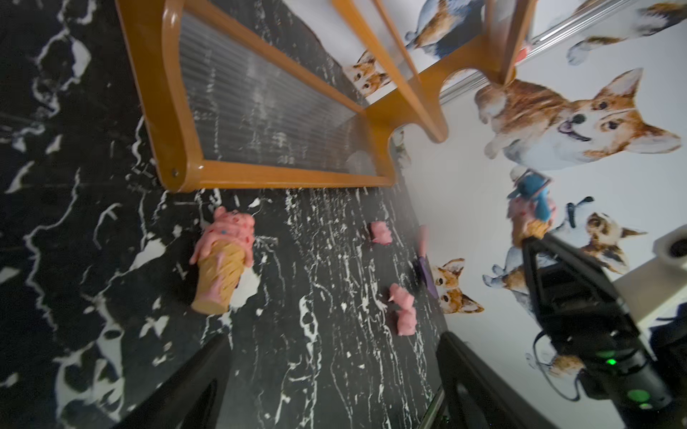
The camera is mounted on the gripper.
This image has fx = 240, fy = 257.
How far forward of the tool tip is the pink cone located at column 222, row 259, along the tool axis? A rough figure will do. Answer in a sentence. The approach-axis offset between the TCP and the pink cone located at column 222, row 259 is 7 centimeters.
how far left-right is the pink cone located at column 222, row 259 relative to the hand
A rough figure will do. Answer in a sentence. The lateral offset of the pink cone located at column 222, row 259 from the gripper fingertips is 7 centimeters left.
